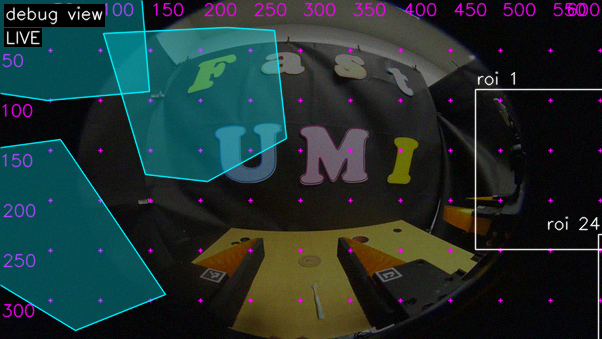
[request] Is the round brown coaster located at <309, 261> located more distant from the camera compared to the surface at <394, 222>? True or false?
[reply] False.
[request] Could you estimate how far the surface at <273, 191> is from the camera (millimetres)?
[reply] Roughly 707 millimeters.
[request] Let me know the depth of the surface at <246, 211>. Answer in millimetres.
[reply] Its depth is about 713 millimeters.
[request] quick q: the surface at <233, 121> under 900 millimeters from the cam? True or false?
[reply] True.
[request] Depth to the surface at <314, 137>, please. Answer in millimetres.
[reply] Roughly 686 millimeters.
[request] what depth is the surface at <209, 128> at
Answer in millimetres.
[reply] I'd estimate 629 millimeters.
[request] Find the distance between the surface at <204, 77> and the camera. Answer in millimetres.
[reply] I'd estimate 597 millimeters.
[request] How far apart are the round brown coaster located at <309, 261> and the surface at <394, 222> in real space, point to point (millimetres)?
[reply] roughly 632 millimeters
